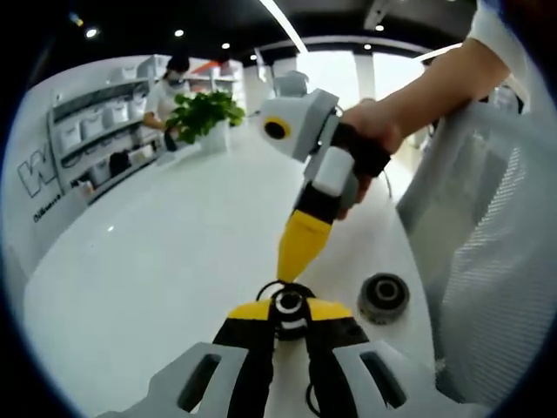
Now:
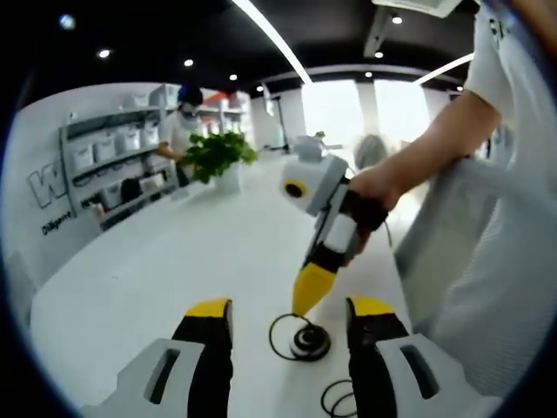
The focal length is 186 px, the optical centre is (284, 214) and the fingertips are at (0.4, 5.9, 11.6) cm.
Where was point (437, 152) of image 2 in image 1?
[443, 92]
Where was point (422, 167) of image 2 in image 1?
[429, 104]
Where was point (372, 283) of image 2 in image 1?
[373, 240]
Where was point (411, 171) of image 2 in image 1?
[415, 107]
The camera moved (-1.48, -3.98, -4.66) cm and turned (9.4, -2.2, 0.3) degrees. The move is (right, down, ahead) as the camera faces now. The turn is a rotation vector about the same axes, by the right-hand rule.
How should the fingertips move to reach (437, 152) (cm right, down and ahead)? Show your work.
Same point in image 1: (443, 92)
Lens distortion: too large to triangulate
Depth by eye ~ 17.5 cm
Right of the camera ~ 20.4 cm
Down from the camera ~ -8.2 cm
From the fingertips = (right, down, depth) - fingertips = (20.4, -8.2, 17.5) - (0.4, 5.9, 11.6) = (20.0, -14.1, 5.9) cm
Between the fingers? no
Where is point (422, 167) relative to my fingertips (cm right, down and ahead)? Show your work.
Same point in image 1: (429, 104)
Lens distortion: too large to triangulate
Depth by eye ~ 19.2 cm
Right of the camera ~ 18.4 cm
Down from the camera ~ -6.2 cm
From the fingertips = (right, down, depth) - fingertips = (18.4, -6.2, 19.2) - (0.4, 5.9, 11.6) = (18.0, -12.1, 7.6) cm
Between the fingers? no
